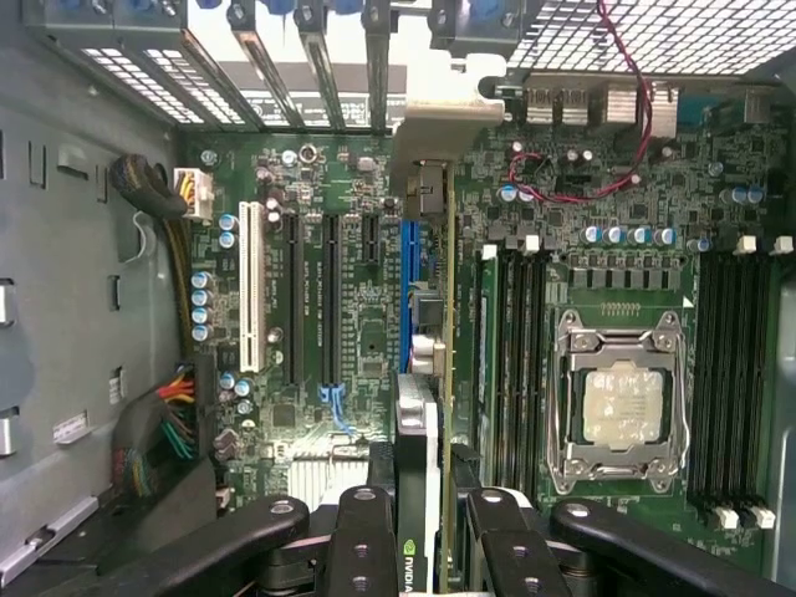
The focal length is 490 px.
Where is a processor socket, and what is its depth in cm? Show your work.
Pixel: (617, 425)
Edge pixels: (618, 328), (618, 479)
Size in the image = 479 − 328 = 151 px
Actual size ≈ 8.3 cm
Distance from the camera = focal length × actual size ÷ size in the image = 490 × 8.3 ÷ 151 = 26.9 cm
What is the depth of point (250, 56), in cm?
16.6
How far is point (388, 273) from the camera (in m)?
0.261
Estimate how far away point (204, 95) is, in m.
0.202
